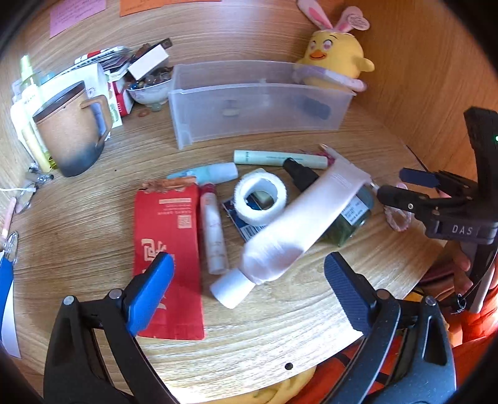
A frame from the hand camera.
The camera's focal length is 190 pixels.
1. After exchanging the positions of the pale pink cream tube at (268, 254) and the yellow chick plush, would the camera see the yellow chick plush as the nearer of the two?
yes
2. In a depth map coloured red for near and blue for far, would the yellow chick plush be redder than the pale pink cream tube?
no
